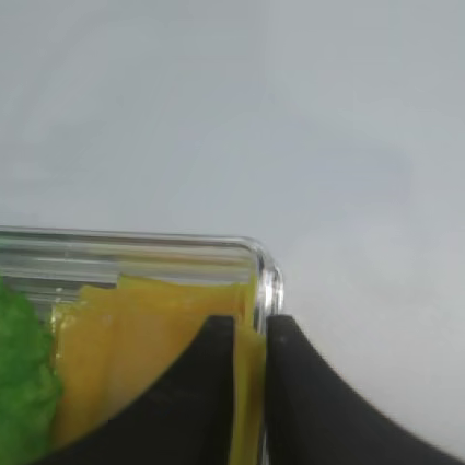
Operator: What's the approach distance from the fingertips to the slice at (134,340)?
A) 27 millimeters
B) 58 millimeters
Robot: B)
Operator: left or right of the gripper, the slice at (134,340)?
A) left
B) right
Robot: A)
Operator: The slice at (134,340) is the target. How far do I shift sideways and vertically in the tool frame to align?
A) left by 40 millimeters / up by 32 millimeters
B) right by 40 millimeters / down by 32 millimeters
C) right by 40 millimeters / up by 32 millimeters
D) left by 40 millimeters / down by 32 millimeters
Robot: D)
